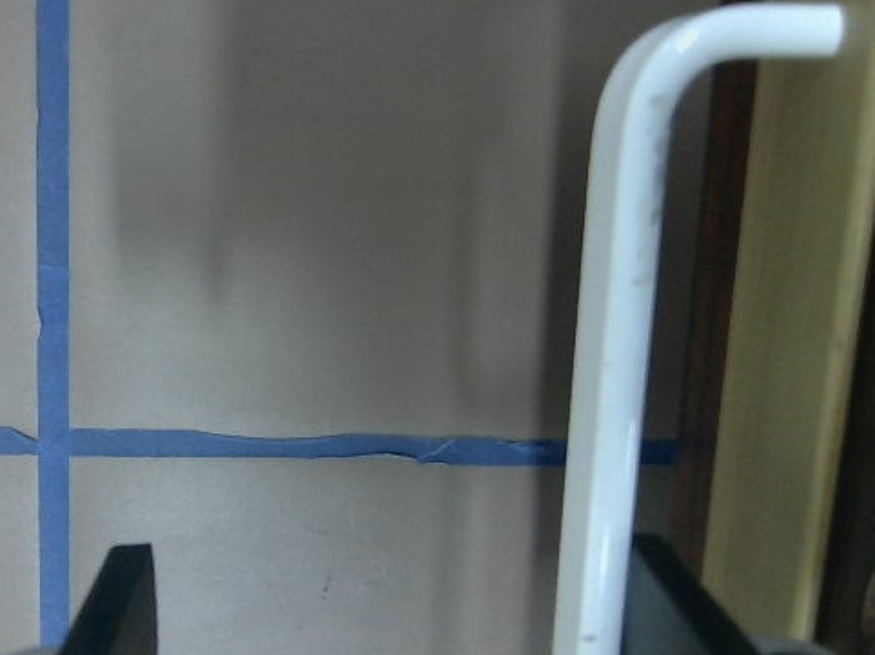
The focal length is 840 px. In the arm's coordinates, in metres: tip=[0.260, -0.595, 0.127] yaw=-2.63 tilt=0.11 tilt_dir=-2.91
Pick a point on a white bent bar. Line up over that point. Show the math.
White bent bar: pixel (648, 80)
Going straight down, the gripper lands at: (313, 378)
Gap right in the picture ~ 0.045 m
Gap up in the picture ~ 0.090 m
Picture right, in the arm's axes = (cos(yaw), sin(yaw)) = (cos(-2.63), sin(-2.63)) = (-0.872, -0.490)
Picture up, in the arm's axes = (-sin(yaw), cos(yaw)) = (0.490, -0.872)
Move = gap right * picture right + gap up * picture up = 0.045 * (-0.872, -0.490) + 0.090 * (0.490, -0.872) = (0.005, -0.101) m
Target = tip + move = (0.260, -0.595) + (0.005, -0.101) = (0.265, -0.696) m
Distance to move = sqrt(0.005**2 + (-0.101)**2) = 0.101 m
Lined up already (within 0.02 m)? 0.101 >= 0.02, so no
